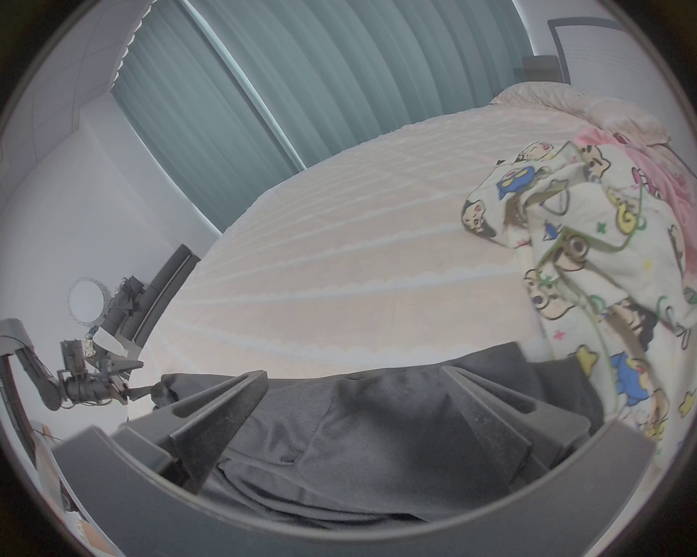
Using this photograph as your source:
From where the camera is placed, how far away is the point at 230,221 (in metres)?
1.971

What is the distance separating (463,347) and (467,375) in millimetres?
56

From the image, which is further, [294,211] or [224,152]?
[224,152]

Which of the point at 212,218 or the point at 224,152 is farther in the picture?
the point at 212,218

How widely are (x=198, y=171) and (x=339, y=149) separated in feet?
4.926

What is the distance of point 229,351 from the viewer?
0.251 m

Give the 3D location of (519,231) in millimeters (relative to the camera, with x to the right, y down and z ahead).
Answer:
(152, -42, 129)

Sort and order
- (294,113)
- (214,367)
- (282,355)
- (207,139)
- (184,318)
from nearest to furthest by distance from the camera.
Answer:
(282,355) → (214,367) → (184,318) → (294,113) → (207,139)

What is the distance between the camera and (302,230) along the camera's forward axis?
0.400 m

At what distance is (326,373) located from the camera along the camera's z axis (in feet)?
0.528

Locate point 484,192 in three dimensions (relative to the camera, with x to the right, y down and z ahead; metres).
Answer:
(0.136, -0.086, 0.152)

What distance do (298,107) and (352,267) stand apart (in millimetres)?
1426

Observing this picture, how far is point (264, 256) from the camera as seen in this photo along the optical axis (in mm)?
410

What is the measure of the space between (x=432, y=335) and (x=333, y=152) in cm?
147.1

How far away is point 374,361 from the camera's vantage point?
5.82 inches

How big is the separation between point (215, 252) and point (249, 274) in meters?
0.571

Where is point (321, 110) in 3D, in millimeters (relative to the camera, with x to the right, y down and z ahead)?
(-180, -1134, 991)

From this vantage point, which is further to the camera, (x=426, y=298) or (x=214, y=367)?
(x=214, y=367)

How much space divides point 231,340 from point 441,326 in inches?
11.88

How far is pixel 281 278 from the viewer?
0.309m

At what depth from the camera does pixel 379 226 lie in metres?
0.273

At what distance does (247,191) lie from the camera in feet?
5.312

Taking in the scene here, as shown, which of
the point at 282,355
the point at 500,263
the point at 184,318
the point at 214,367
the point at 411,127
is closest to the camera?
the point at 500,263
